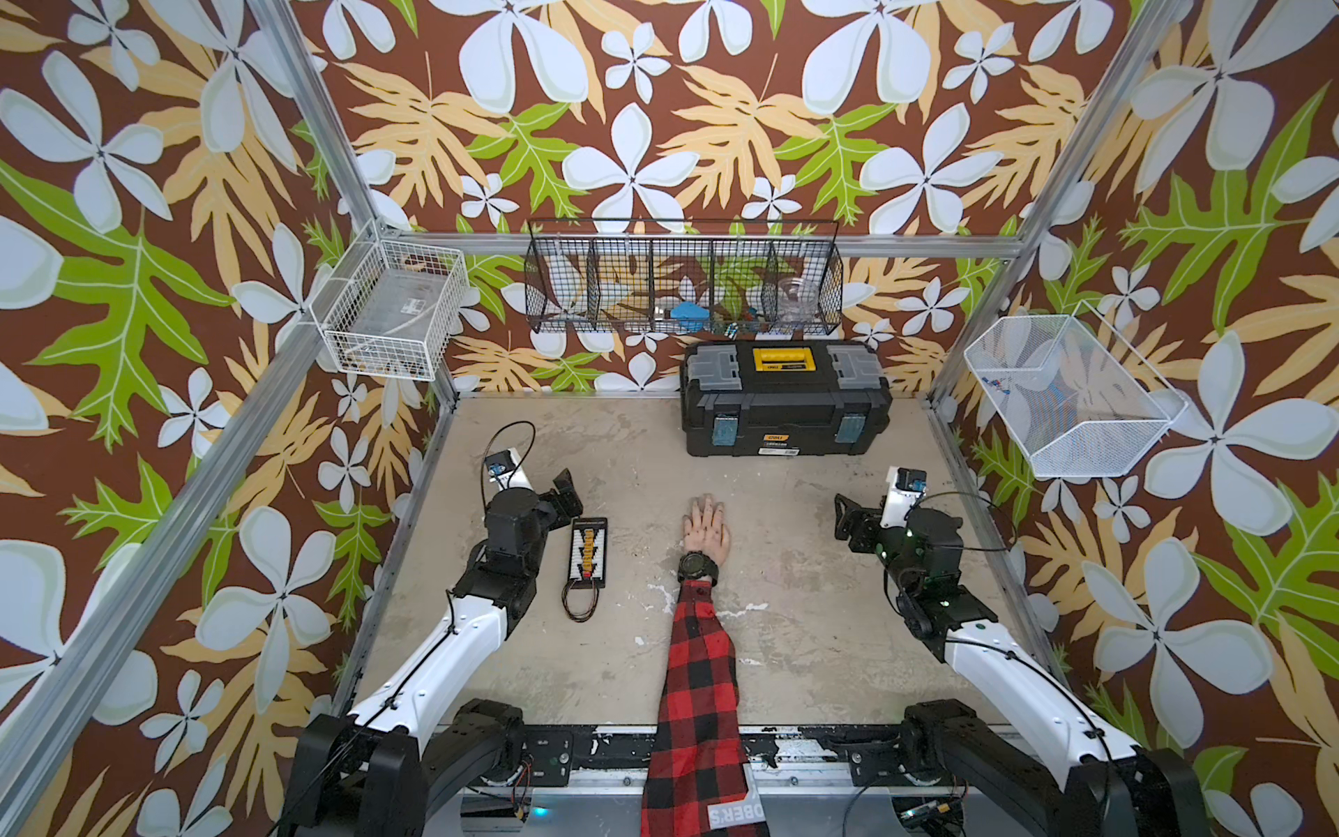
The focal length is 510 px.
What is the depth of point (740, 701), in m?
0.805
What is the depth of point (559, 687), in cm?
82.6
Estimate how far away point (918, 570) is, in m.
0.639
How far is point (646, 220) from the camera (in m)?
0.933
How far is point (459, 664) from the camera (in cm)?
51.1
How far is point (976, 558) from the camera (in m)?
0.970
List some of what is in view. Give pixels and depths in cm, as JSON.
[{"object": "black deli toolbox", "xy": [739, 398], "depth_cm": 98.7}, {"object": "black wire basket", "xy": [634, 275], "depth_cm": 100.5}]
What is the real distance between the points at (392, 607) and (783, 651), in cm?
69.2
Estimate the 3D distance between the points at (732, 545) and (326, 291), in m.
0.810
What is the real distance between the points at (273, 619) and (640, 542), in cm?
56.9
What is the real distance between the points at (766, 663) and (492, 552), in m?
0.493
